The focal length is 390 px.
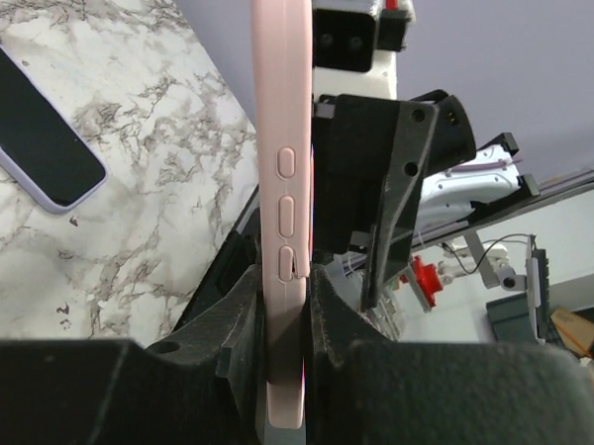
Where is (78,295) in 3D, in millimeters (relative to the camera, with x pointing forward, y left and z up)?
(321, 180, -60)

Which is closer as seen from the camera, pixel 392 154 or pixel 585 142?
pixel 392 154

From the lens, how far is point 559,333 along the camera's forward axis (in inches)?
96.59

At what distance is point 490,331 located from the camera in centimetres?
257.1

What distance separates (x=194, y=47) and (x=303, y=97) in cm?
65.5

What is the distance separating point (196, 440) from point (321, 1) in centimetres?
23.1

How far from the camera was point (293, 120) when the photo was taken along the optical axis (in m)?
0.09

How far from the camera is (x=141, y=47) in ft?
1.72

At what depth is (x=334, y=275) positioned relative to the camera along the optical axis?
0.81 meters

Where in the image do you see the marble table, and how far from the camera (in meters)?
[163,180], 0.466 meters

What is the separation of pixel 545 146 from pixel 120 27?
73.5cm

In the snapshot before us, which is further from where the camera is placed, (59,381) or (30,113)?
(30,113)

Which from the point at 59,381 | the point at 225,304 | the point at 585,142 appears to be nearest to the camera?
the point at 59,381

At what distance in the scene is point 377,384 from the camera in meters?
0.03

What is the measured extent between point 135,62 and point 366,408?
56.2cm

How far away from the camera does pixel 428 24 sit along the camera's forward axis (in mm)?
632

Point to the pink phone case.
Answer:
(281, 131)

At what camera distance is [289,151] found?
8.8cm

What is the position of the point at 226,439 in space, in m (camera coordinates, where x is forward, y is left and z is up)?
(0.070, 0.013, -0.039)
